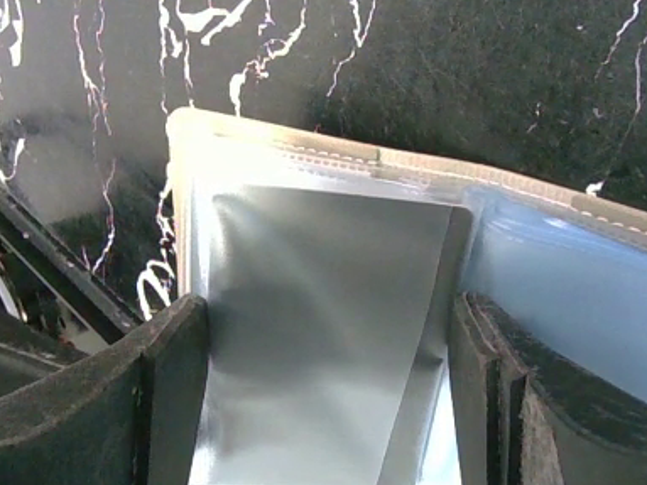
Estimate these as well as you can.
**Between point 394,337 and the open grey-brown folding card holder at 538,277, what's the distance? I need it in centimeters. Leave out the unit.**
3.6

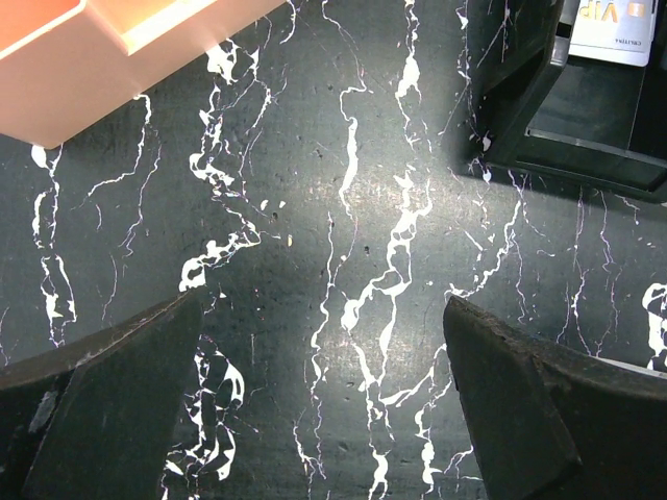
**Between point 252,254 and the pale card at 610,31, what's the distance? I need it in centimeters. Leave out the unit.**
27.8

